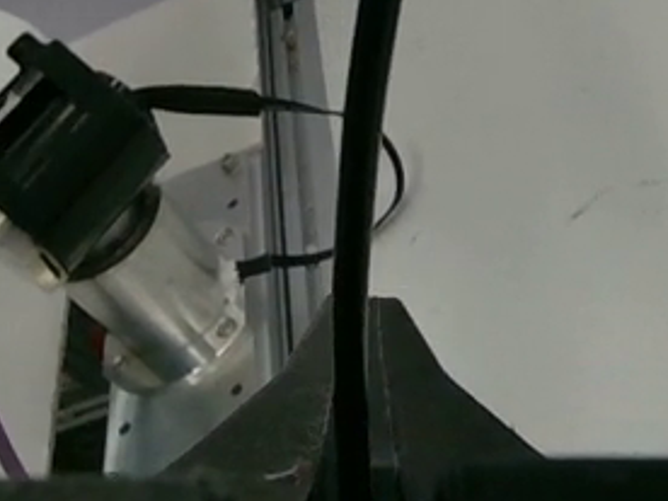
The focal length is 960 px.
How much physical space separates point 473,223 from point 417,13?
0.18 meters

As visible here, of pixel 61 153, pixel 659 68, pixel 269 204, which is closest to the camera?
pixel 61 153

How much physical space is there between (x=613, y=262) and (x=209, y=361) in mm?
190

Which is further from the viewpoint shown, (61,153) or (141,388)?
(141,388)

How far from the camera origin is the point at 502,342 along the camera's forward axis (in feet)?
1.35

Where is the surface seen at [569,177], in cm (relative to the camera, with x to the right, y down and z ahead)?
(11.2, -3.5, 44.8)

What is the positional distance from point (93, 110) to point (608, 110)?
0.25m

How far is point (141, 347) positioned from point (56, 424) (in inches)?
2.98

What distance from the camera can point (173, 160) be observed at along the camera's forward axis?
1.855 feet

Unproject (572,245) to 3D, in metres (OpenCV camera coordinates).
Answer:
(0.107, -0.002, 0.425)

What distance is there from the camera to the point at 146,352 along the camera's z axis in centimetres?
45.4

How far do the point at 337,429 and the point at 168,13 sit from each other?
0.63 m

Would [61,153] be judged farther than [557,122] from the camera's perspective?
No

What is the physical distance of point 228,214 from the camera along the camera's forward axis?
20.24 inches

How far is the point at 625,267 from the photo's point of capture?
0.41m

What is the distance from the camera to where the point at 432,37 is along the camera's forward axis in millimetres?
554

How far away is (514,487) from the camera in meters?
0.03

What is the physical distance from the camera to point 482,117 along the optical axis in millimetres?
497

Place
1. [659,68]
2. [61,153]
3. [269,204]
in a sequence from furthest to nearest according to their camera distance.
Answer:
[269,204] > [659,68] > [61,153]

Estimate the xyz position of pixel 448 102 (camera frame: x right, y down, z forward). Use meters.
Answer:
(0.063, -0.081, 0.515)

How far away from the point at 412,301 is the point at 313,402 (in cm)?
35.0

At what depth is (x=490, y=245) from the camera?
446 mm
